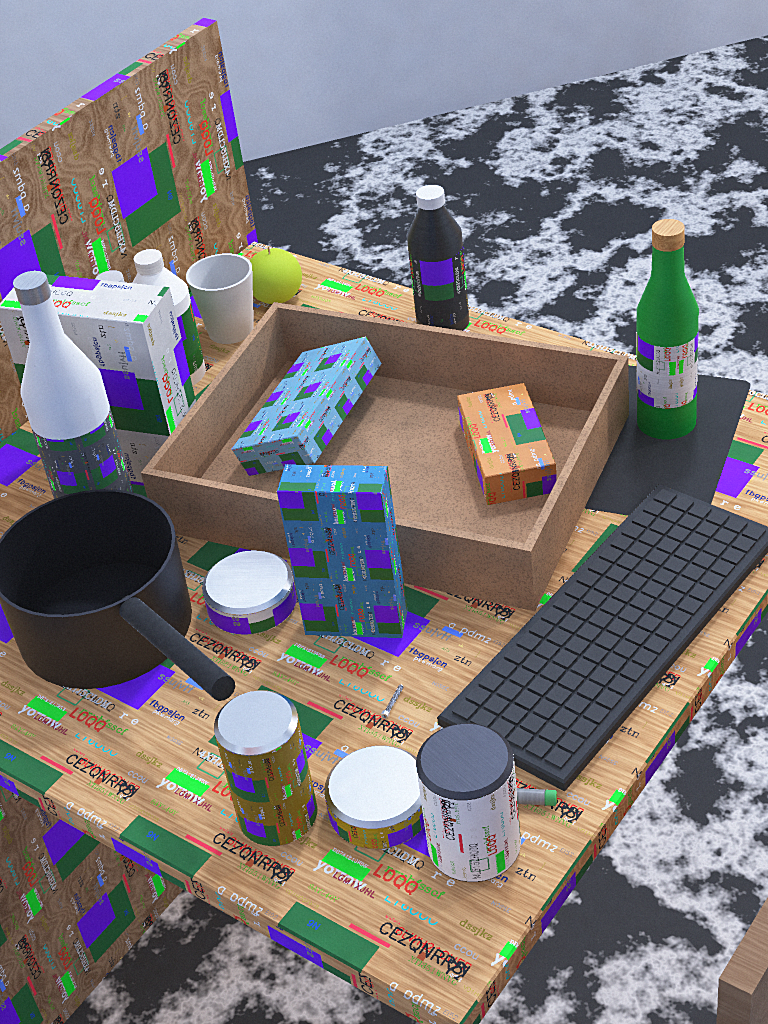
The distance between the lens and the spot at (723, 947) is 2.21m.
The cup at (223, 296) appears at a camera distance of 1.80m.
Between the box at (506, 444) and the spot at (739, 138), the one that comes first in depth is the box at (506, 444).
